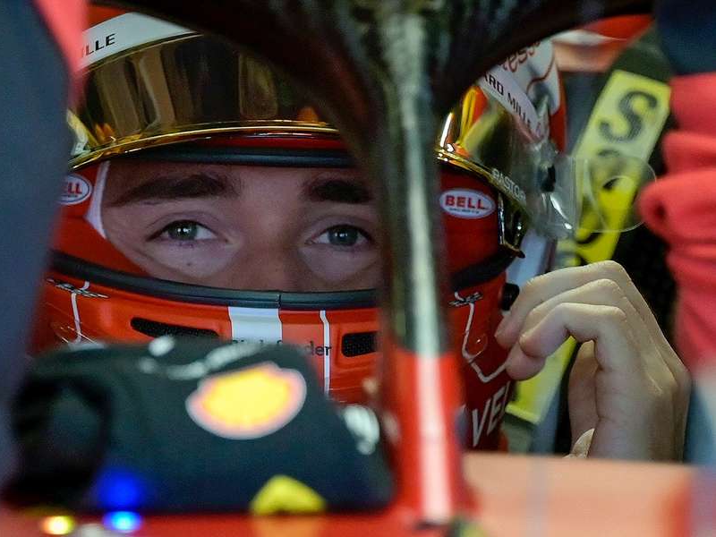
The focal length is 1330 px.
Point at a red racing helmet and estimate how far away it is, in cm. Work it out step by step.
Position in the image: (283, 130)
Edge pixels: (68, 183), (565, 228)
Size in pixels = √((565 − 68)² + (228 − 183)²) = 499 px
Actual size ≈ 25.0 cm
Distance = focal length × actual size ÷ size in pixels = 1330 × 25.0 ÷ 499 = 66.6 cm
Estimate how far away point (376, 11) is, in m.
0.421
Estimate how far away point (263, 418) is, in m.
0.380
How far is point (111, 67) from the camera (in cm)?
66.1
